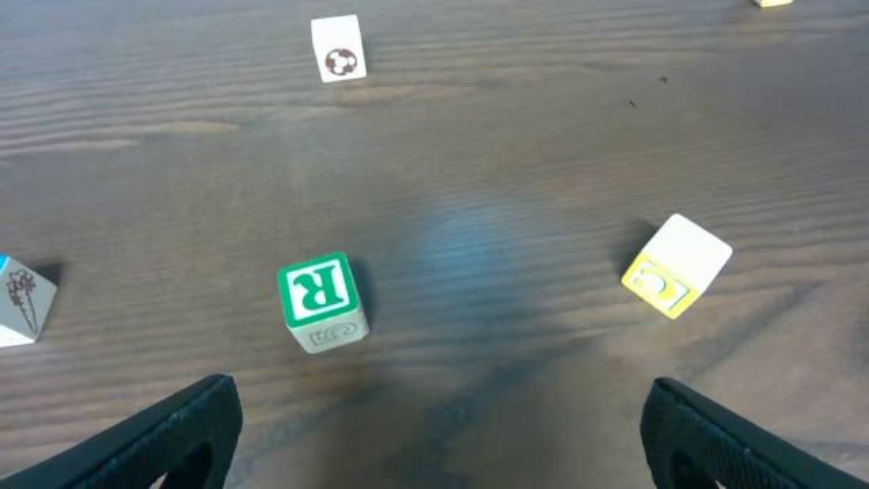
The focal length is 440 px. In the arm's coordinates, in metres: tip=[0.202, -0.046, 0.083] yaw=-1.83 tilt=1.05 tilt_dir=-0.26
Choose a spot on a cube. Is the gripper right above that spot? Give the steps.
Cube: at (29, 291)
Where the gripper would land: (435, 465)
Error right in the picture ≈ -0.190 m
Error up in the picture ≈ 0.070 m
Picture right, in the arm's axes = (cos(yaw), sin(yaw)) = (cos(-1.83), sin(-1.83)) = (-0.256, -0.967)
Picture up, in the arm's axes = (-sin(yaw), cos(yaw)) = (0.967, -0.256)
Move = error right × picture right + error up × picture up = -0.190 × (-0.256, -0.967) + 0.070 × (0.967, -0.256) = (0.116, 0.166) m
Target = tip + move = (0.202, -0.046) + (0.116, 0.166) = (0.318, 0.120) m
Length of the move = √(0.116² + 0.166²) = 0.203 m
Lined up (within 0.02 m)? 0.203 ≥ 0.02, so no
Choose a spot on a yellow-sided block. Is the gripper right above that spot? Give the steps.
Yellow-sided block: at (666, 291)
Where the gripper would land: (435, 465)
Error right in the picture ≈ 0.103 m
Error up in the picture ≈ 0.068 m
Picture right, in the arm's axes = (cos(yaw), sin(yaw)) = (cos(-1.83), sin(-1.83)) = (-0.256, -0.967)
Picture up, in the arm's axes = (-sin(yaw), cos(yaw)) = (0.967, -0.256)
Move = error right × picture right + error up × picture up = 0.103 × (-0.256, -0.967) + 0.068 × (0.967, -0.256) = (0.039, -0.117) m
Target = tip + move = (0.202, -0.046) + (0.039, -0.117) = (0.241, -0.163) m
Length of the move = √(0.039² + (-0.117)²) = 0.123 m
Lined up (within 0.02 m)? 0.123 ≥ 0.02, so no
